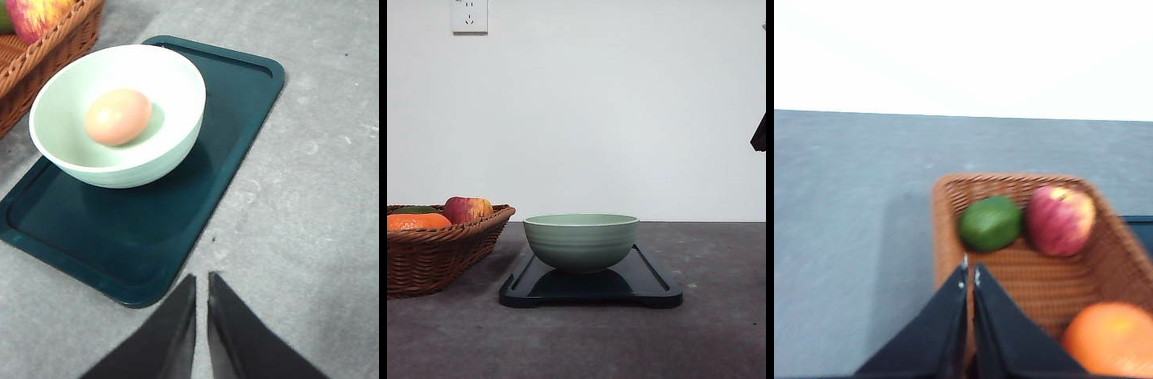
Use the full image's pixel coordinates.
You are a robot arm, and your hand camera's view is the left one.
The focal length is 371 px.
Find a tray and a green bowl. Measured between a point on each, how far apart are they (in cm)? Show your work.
Tray: pixel (136, 223), depth ≈ 29.0 cm
Green bowl: pixel (128, 168), depth ≈ 25.0 cm
Offset in the image plane ≈ 4.0 cm
Depth offset = 29.0 − 25.0 = 4.0 cm
Distance = √(offset in the image plane² + depth offset²) = √(4.0² + 4.0²) = 5.7 cm
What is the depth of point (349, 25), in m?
0.398
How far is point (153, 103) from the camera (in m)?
0.326
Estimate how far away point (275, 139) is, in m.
0.326
